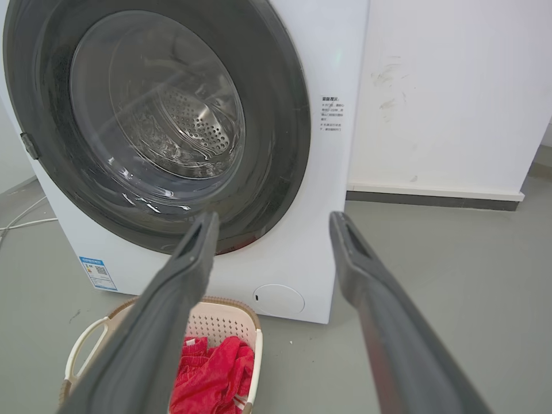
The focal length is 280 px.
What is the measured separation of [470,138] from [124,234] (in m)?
1.049

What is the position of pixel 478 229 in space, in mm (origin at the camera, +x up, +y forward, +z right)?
(-77, 970, 678)

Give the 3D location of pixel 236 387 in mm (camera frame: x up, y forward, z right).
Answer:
(-327, 515, -72)

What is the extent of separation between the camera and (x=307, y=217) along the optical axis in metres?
0.499

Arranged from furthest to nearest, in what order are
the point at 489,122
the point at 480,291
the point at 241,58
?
the point at 489,122 > the point at 480,291 > the point at 241,58

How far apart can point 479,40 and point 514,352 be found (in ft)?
2.631

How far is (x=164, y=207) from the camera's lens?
1.761 feet

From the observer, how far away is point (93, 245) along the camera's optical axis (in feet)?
2.129

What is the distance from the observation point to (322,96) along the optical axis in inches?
15.25

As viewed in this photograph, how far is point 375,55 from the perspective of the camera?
85.9 cm

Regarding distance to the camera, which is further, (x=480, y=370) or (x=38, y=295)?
(x=38, y=295)

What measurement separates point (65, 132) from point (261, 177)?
1.168 feet

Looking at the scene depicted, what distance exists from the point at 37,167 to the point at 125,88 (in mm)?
253

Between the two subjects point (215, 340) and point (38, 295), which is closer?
point (215, 340)

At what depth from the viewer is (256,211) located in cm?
46.6

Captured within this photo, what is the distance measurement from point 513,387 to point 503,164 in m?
0.713

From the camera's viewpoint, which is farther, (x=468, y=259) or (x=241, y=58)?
(x=468, y=259)

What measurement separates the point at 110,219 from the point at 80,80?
0.251m

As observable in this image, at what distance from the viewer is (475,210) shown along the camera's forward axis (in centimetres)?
106.4

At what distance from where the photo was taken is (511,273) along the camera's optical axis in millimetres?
800

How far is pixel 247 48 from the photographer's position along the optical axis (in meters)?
0.341

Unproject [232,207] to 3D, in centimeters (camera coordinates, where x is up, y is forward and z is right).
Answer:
(-0.2, 48.5, -7.5)

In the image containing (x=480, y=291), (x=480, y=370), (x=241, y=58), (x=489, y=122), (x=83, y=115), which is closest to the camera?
(x=241, y=58)
